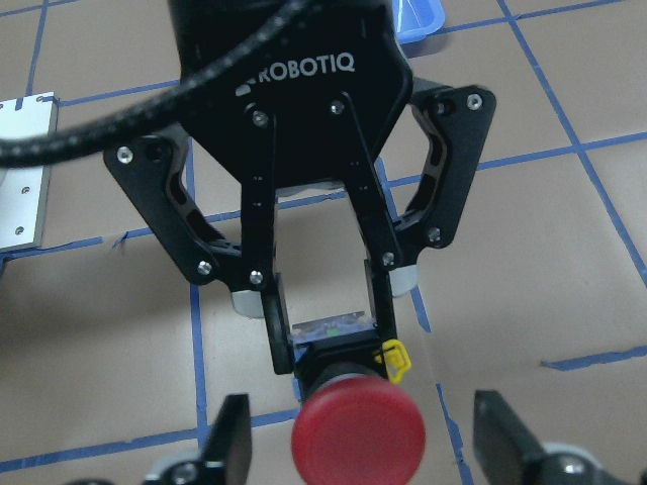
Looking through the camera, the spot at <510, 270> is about 50.6 cm away.
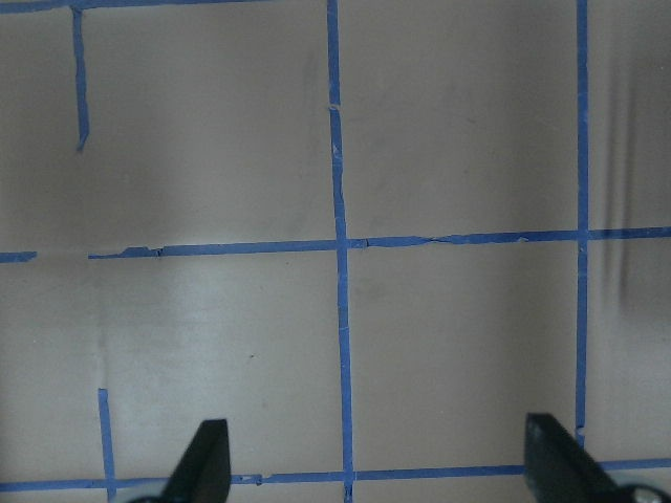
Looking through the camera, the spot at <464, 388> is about 49.0 cm away.
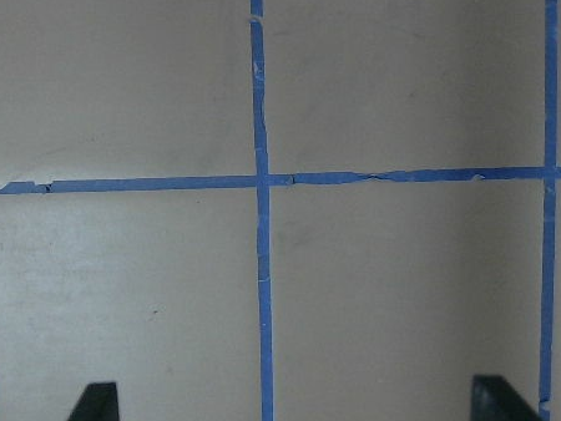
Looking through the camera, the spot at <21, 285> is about 48.1 cm away.
